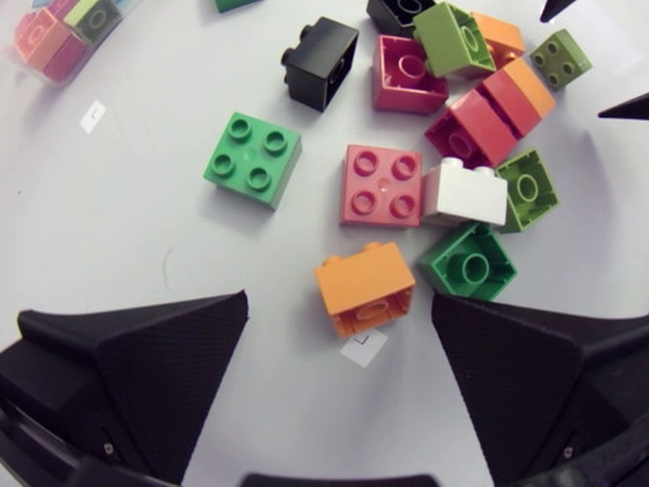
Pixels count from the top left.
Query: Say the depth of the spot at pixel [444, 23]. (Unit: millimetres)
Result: Roughly 95 mm.
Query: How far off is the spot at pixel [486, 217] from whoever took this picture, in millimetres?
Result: Roughly 107 mm.
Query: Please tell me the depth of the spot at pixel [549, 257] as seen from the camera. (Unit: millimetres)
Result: 140 mm.
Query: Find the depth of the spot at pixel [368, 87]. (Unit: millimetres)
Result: The spot at pixel [368, 87] sits about 139 mm away.
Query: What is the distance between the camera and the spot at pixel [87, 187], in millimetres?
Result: Its depth is about 133 mm.
